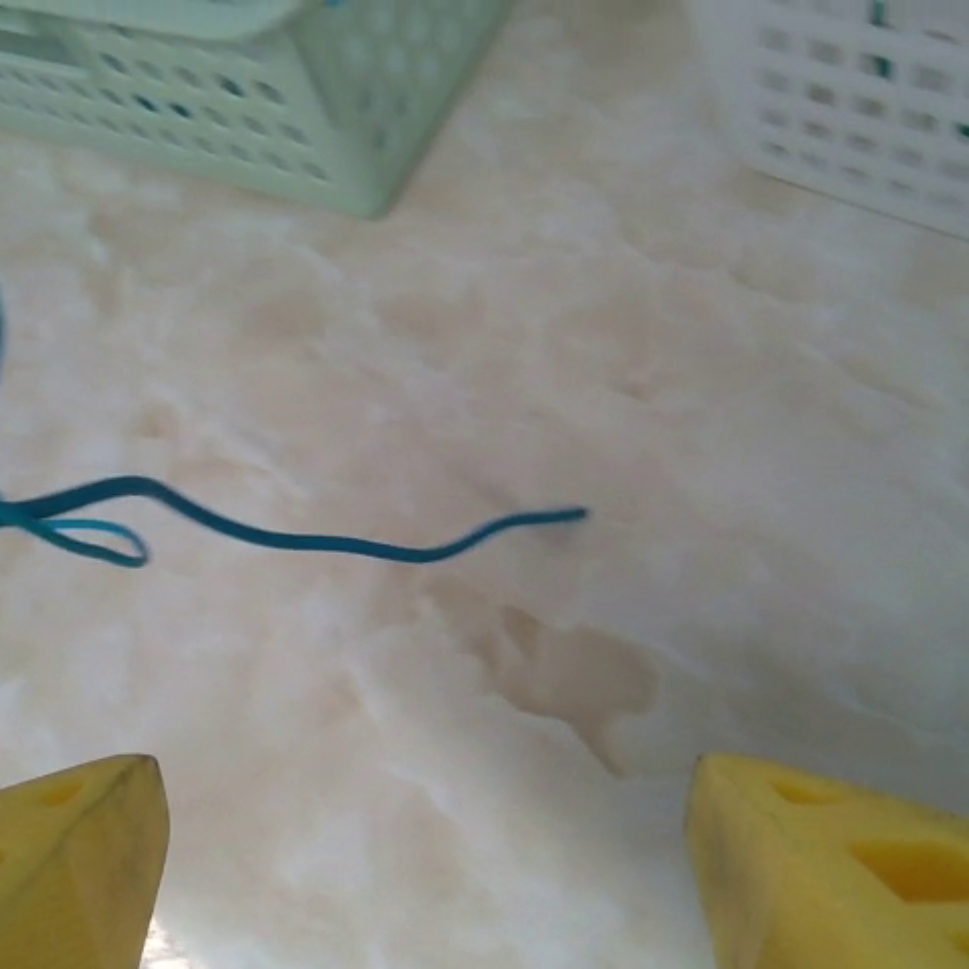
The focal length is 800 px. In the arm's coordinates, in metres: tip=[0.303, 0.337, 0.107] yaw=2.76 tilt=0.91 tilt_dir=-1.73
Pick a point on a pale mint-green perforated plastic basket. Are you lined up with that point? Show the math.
Pale mint-green perforated plastic basket: pixel (312, 102)
Spot straight below the gripper: (540, 825)
Error right in the image ~ -0.039 m
Error up in the image ~ 0.171 m
Image right, in the arm's axes = (cos(yaw), sin(yaw)) = (cos(2.76), sin(2.76)) = (-0.928, 0.372)
Image up, in the arm's axes = (-sin(yaw), cos(yaw)) = (-0.372, -0.928)
Move = error right * image right + error up * image up = -0.039 * (-0.928, 0.372) + 0.171 * (-0.372, -0.928) = (-0.027, -0.173) m
Target = tip + move = (0.303, 0.337) + (-0.027, -0.173) = (0.276, 0.164) m
Length of the move = sqrt((-0.027)**2 + (-0.173)**2) = 0.175 m
Lined up (within 0.02 m)? 0.175 >= 0.02, so no
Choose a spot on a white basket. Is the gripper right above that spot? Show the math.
White basket: pixel (911, 110)
Spot straight below the gripper: (540, 825)
Error right in the image ~ 0.091 m
Error up in the image ~ 0.129 m
Image right, in the arm's axes = (cos(yaw), sin(yaw)) = (cos(2.76), sin(2.76)) = (-0.928, 0.372)
Image up, in the arm's axes = (-sin(yaw), cos(yaw)) = (-0.372, -0.928)
Move = error right * image right + error up * image up = 0.091 * (-0.928, 0.372) + 0.129 * (-0.372, -0.928) = (-0.132, -0.086) m
Target = tip + move = (0.303, 0.337) + (-0.132, -0.086) = (0.171, 0.251) m
Length of the move = sqrt((-0.132)**2 + (-0.086)**2) = 0.158 m
Lined up (within 0.02 m)? 0.158 >= 0.02, so no
